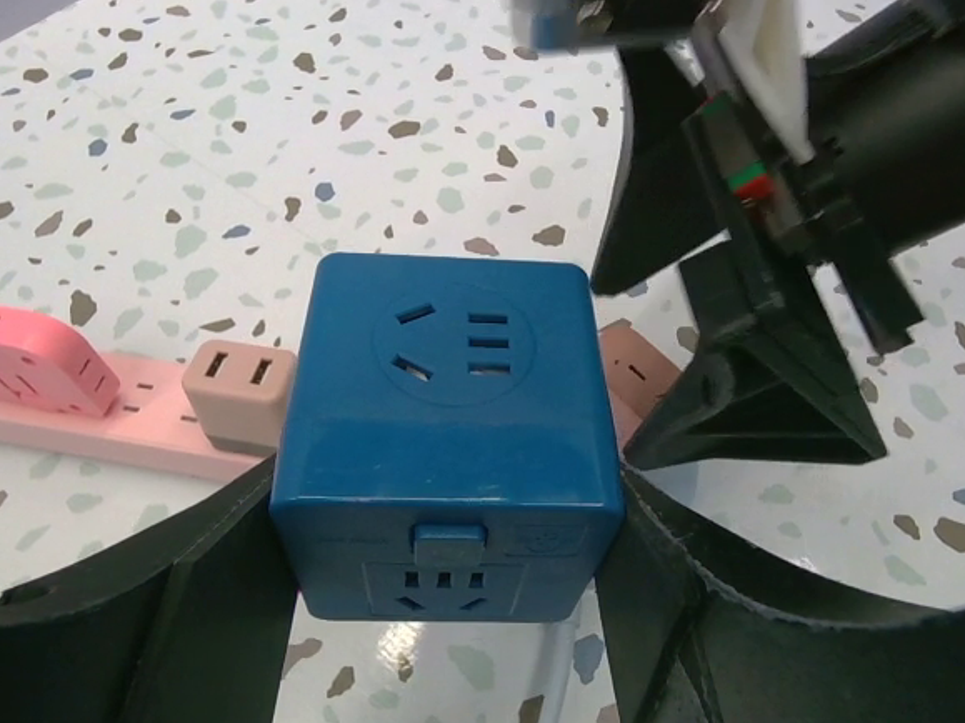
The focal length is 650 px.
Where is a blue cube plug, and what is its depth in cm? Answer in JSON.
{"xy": [449, 478], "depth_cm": 10.4}
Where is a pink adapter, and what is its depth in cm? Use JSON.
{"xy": [24, 380], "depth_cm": 25.7}
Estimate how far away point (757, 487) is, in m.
0.30
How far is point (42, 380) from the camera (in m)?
0.25
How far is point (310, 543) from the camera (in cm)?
11.1
